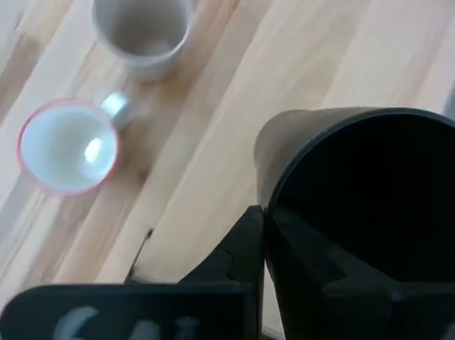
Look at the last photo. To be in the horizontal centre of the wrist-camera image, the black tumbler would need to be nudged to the left.
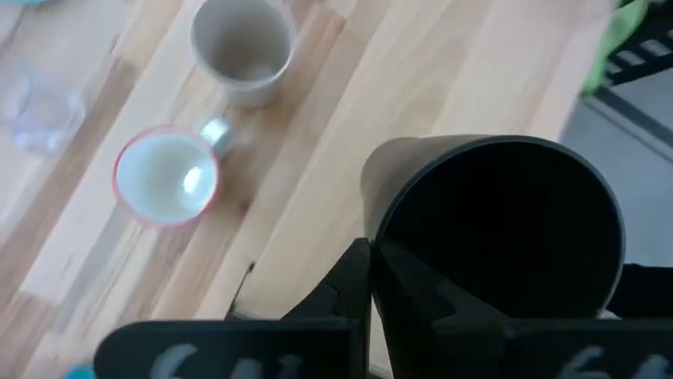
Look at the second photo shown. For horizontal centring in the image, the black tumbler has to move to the left.
